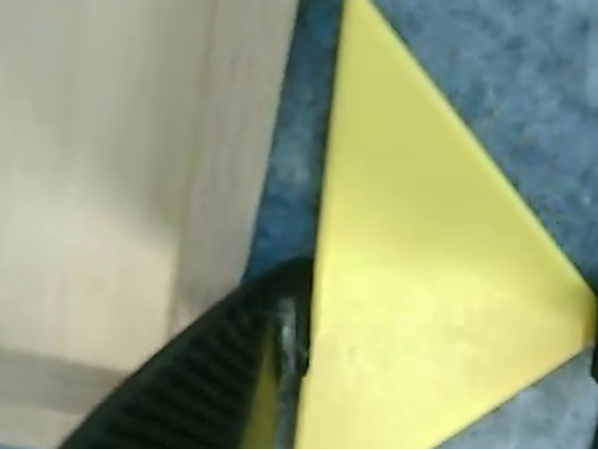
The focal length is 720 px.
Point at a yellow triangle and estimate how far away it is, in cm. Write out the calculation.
Pixel: (449, 303)
Edges: (317, 257), (586, 286)
Size in the image = √((586 - 317)² + (286 - 257)²) = 271 px
Physical size ≈ 4.2 cm
Depth = focal length · physical size / size in the image = 720 · 4.2 / 271 = 11.2 cm
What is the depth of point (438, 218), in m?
0.11
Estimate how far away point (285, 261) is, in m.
0.11
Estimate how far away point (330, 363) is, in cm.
11.4
